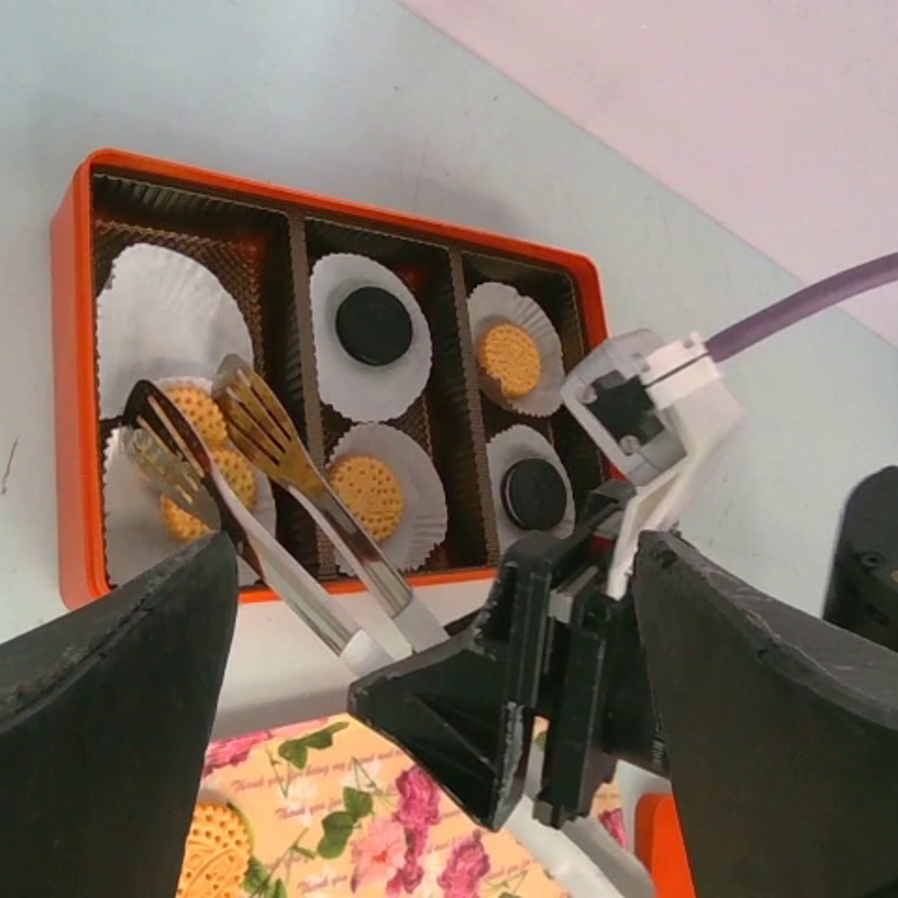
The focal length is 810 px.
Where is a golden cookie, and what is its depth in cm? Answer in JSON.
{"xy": [363, 481], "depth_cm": 43.5}
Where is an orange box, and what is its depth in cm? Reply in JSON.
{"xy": [479, 251], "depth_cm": 47.7}
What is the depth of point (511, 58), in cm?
59.1
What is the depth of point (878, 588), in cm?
16.6
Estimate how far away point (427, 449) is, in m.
0.473
